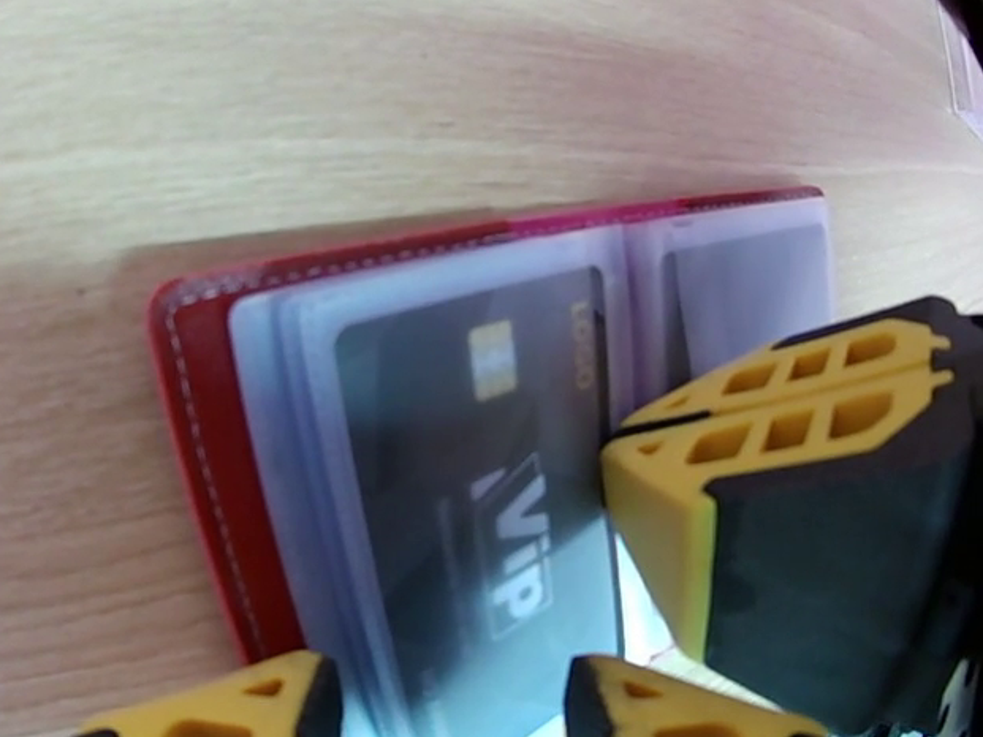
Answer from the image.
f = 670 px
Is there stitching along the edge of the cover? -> Yes, a line of pale stitching runs along its edge.
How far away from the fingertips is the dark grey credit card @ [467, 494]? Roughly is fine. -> About 3 cm straight-line.
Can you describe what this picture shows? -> A red card holder with clear plastic sleeves lies open on a light wooden surface, with black and yellow gripper parts in view around it.
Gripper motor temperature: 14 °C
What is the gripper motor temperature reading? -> 14 °C
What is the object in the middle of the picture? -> It is a dark bank-style card in a clear plastic sleeve.
